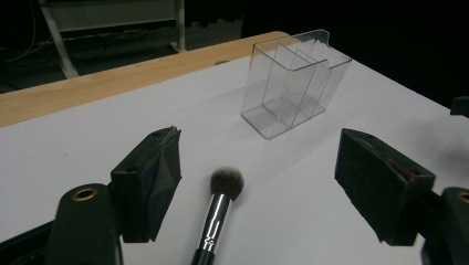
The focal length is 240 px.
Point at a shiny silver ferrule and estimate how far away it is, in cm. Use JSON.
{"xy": [220, 202], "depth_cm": 21.7}
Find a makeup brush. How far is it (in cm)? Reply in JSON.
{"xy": [227, 181], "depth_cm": 22.8}
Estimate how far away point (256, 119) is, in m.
0.310
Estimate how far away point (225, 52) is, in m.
0.503
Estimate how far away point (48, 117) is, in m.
0.286
